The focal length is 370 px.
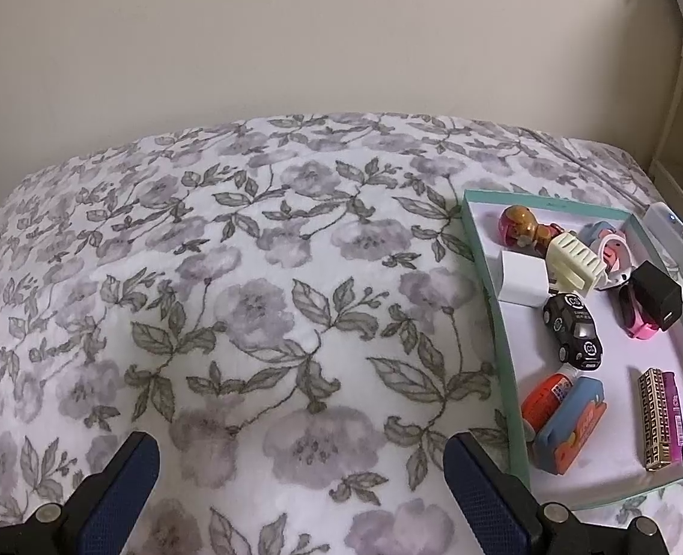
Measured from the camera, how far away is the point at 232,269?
33.3 centimetres

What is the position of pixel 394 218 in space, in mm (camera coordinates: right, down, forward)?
(54, -60, 368)

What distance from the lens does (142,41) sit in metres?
0.470

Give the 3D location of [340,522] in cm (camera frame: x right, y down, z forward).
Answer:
(0.3, 14.7, 18.8)

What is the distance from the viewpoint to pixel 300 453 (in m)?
0.220

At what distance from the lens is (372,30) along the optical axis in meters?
0.462

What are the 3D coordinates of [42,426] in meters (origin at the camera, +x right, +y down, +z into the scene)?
(-0.262, 0.122, 0.226)

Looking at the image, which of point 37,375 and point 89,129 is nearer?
point 37,375

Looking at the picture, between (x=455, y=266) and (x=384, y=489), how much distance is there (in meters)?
0.200

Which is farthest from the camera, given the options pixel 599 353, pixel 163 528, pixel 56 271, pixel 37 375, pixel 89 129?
pixel 89 129

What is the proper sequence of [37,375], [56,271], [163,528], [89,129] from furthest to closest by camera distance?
[89,129], [56,271], [37,375], [163,528]

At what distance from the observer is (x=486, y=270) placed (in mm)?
280

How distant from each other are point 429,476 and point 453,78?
54.2 cm

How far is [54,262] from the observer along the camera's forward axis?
0.373 m

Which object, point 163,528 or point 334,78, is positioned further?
point 334,78

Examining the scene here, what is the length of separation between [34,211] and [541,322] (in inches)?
29.48

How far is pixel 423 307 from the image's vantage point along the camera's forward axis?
11.59 inches

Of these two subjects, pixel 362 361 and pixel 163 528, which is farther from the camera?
pixel 362 361

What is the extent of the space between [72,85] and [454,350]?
2.556 feet

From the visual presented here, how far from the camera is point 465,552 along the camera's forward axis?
6.68 inches

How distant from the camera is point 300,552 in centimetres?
17.5

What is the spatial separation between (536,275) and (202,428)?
0.286m

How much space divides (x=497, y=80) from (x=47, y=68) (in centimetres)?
81.3
